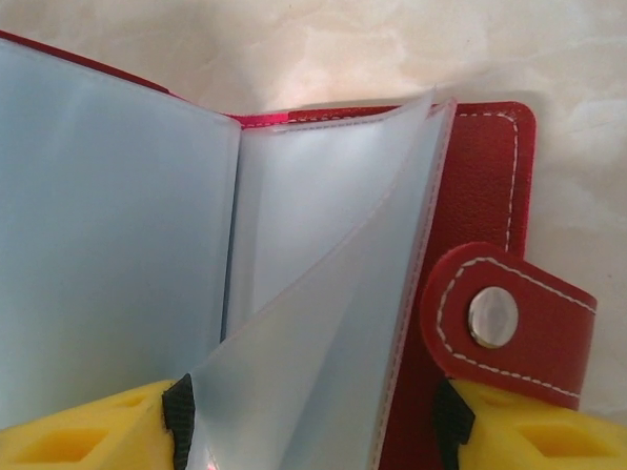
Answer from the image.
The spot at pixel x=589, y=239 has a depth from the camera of 0.09 m.
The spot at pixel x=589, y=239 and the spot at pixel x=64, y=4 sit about 0.18 m from each other.
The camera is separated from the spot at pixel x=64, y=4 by 0.15 m.
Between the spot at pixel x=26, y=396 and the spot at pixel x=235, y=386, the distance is 0.04 m.
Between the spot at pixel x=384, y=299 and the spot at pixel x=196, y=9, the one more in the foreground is the spot at pixel x=384, y=299.
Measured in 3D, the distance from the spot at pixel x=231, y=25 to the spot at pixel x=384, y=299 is 0.09 m.
